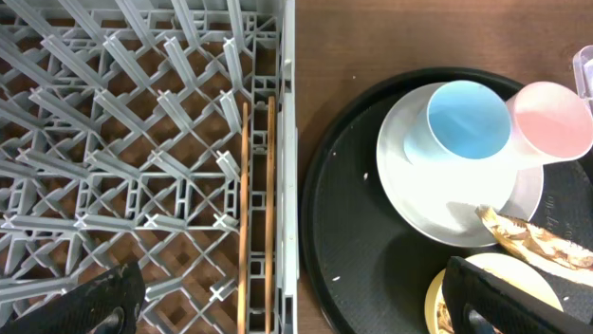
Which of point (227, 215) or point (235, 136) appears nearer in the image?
point (227, 215)

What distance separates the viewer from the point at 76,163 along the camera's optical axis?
1.036 ft

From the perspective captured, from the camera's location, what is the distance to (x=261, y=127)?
0.34 meters

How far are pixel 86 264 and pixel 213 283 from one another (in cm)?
12.2

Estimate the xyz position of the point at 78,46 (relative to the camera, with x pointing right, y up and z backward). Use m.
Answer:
(-0.251, 0.138, -0.350)

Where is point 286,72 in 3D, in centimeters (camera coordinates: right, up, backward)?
(-0.9, 8.1, -26.6)

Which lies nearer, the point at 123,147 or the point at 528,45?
the point at 123,147

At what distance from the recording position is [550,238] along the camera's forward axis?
0.30 m

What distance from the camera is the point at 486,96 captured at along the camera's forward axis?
0.926 ft

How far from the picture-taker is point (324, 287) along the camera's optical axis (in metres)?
0.31

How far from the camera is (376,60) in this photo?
1.274 ft

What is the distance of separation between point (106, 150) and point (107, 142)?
28 mm

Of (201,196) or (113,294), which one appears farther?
(201,196)

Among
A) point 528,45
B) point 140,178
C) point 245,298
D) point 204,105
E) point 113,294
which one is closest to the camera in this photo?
point 113,294

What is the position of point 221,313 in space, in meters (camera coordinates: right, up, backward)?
(-0.075, -0.146, -0.305)

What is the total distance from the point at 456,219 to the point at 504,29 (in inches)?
10.78

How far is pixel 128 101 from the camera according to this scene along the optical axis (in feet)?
1.13

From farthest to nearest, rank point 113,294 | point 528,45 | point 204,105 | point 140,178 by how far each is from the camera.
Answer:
1. point 528,45
2. point 204,105
3. point 140,178
4. point 113,294

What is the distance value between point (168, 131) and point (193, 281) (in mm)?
164

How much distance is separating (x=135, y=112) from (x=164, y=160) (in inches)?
4.31

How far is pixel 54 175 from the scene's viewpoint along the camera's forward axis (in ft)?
1.03

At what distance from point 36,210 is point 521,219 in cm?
49.0

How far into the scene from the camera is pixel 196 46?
1.184 ft
